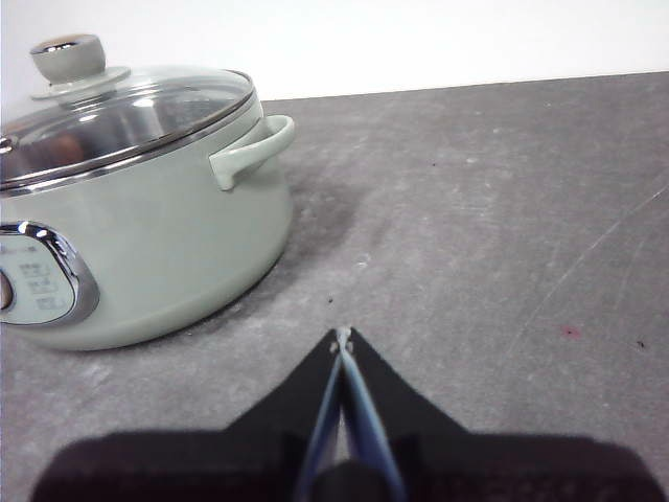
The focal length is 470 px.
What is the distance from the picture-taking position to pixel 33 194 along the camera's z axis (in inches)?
10.10

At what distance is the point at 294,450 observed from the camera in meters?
0.065

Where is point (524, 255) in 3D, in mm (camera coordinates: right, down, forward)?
(136, 5, 354)

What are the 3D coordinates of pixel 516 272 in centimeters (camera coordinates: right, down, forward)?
(12.5, 1.7, 34.0)

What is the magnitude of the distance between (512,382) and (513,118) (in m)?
0.418

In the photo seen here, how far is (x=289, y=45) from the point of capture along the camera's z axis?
0.800 meters

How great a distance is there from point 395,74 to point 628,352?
616 mm

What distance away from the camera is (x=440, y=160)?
1.714ft

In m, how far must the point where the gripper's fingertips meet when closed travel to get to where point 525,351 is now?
0.184

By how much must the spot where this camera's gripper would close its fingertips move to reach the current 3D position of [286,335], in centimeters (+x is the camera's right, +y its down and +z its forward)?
(-3.9, 3.4, 19.2)

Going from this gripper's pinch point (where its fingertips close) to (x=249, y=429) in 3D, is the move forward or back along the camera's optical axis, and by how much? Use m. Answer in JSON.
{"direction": "back", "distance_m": 0.056}

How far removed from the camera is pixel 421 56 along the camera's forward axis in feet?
2.431

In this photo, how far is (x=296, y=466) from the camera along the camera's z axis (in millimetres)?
67

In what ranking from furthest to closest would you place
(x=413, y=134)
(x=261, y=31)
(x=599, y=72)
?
(x=261, y=31) > (x=599, y=72) > (x=413, y=134)

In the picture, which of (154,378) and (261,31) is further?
(261,31)

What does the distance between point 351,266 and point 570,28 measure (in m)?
0.518

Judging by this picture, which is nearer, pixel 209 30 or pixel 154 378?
pixel 154 378

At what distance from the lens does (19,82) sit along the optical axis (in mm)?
1024

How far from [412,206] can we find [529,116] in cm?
24.6

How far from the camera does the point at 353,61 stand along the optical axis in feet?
2.564

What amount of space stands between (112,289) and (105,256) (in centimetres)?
2.3

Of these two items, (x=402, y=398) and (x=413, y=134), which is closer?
(x=402, y=398)

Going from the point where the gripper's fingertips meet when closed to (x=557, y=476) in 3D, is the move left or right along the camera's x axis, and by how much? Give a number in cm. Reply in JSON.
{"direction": "right", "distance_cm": 2.4}

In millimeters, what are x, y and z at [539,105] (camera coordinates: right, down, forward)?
(253, -186, 610)

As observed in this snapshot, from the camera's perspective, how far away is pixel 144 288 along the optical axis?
0.297 metres

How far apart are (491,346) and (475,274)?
0.073 m

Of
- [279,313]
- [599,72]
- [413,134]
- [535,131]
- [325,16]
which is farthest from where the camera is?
[325,16]
